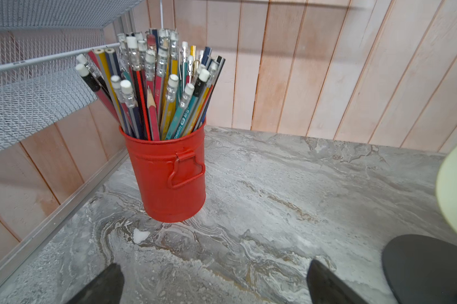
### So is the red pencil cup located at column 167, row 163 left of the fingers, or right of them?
That's left.

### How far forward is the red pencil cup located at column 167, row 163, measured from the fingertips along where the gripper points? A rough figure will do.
Looks like 10 cm.

